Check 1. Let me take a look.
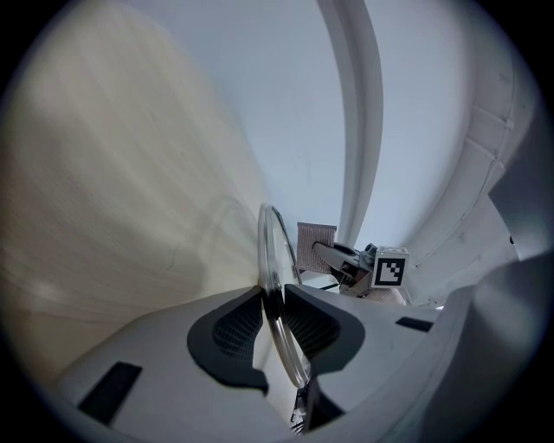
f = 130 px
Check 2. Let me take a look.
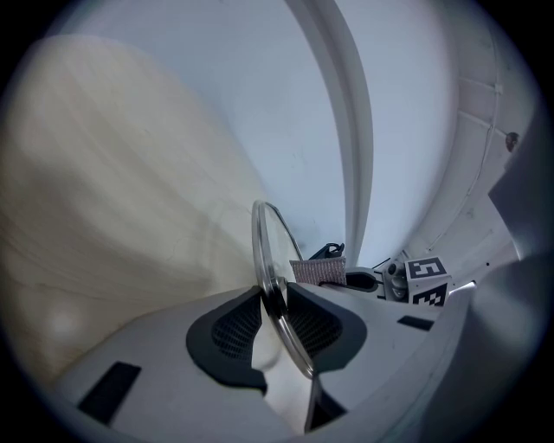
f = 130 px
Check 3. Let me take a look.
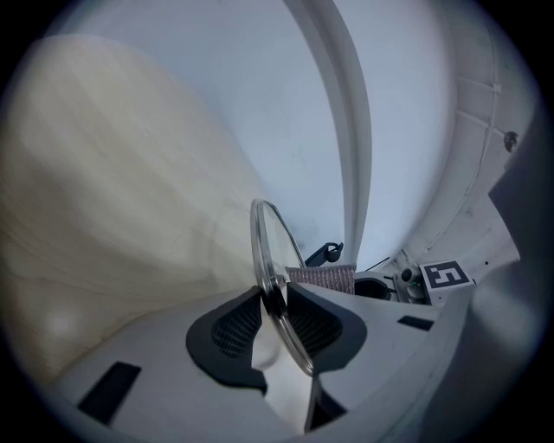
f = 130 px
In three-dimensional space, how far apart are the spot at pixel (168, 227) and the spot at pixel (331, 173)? Straight line: 39.8 in.
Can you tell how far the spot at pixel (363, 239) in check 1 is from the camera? Approximately 50.5 in.
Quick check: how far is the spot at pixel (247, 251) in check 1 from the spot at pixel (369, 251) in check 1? Looks like 10.1 in.
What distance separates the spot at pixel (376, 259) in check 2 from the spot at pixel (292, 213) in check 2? About 81.9 in.
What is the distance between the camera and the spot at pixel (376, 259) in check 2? 78.7 in.
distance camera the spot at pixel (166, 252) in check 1 3.2 in or so.
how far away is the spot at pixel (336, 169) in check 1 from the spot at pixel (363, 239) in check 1 approx 35.6 in
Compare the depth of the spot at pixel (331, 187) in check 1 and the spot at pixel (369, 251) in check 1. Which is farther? The spot at pixel (331, 187) in check 1 is deeper.
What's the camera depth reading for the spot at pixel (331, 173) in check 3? The spot at pixel (331, 173) in check 3 sits about 35.4 in away.
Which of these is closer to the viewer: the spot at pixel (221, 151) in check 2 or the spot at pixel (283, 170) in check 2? The spot at pixel (221, 151) in check 2 is closer.
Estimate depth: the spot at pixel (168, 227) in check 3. 3.9 in from the camera.
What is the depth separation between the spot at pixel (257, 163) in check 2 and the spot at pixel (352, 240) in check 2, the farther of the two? Roughly 32.6 in farther from the camera.
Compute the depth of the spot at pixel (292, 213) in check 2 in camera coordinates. The camera is 42.9 in from the spot at pixel (292, 213) in check 2.
